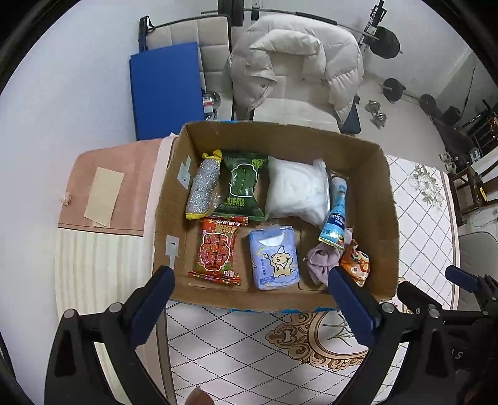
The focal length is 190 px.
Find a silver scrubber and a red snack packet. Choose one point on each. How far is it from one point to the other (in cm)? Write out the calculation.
Silver scrubber: pixel (204, 188), depth ≈ 29.5 cm
Red snack packet: pixel (216, 249), depth ≈ 28.0 cm
Gap in the image plane ≈ 9.5 cm
Depth gap = 29.5 - 28.0 = 1.5 cm
Distance = √(gap in the image plane² + depth gap²) = √(9.5² + 1.5²) = 9.6 cm
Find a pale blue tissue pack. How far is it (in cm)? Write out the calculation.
Location: (274, 257)
Opposite edges: (270, 226), (277, 288)
Span in pixels = √((277 - 270)² + (288 - 226)²) = 62 px
Physical span ≈ 9.9 cm
Depth = focal length × physical span / span in pixels = 190 × 9.9 / 62 = 30.3 cm
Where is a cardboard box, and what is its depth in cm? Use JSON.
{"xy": [367, 190], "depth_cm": 30.7}
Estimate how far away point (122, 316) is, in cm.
6.2
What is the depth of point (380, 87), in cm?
150.0
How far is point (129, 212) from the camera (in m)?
0.338
